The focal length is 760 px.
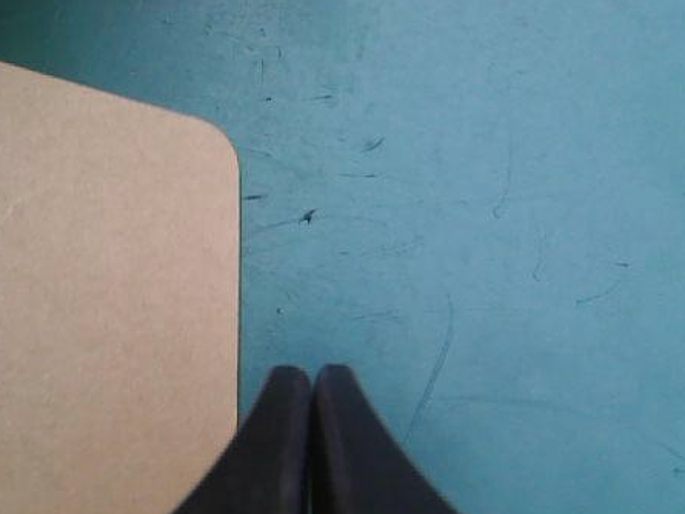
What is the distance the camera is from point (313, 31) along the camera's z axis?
0.258 metres

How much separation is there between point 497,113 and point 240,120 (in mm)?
87

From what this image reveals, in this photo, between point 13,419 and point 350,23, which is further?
point 350,23

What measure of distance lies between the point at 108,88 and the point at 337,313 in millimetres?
108

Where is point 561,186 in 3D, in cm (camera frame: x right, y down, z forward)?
(7.2, -2.3, 25.6)

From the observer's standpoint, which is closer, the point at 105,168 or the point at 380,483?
the point at 380,483

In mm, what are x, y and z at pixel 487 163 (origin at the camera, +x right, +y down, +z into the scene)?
(48, -31, 255)

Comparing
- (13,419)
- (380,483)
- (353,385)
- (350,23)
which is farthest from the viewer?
(350,23)

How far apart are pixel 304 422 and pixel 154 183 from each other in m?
0.158

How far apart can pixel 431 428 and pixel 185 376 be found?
7.8cm

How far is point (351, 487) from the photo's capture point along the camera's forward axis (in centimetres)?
8.5

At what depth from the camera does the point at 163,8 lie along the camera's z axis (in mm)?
256

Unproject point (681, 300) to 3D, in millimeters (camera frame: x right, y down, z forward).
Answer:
(108, 14, 252)

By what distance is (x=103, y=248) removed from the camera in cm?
23.5

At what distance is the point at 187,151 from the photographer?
249 millimetres

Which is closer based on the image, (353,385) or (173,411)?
(353,385)

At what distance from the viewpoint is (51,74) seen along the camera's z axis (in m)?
0.250

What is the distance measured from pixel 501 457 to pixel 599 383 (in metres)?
0.039

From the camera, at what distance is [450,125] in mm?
256

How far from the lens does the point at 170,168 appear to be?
0.798 feet

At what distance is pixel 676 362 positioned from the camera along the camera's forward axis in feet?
0.818

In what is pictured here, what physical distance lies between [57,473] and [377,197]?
12.9cm

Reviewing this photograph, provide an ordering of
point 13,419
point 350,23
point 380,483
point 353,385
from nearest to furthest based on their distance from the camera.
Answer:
1. point 380,483
2. point 353,385
3. point 13,419
4. point 350,23
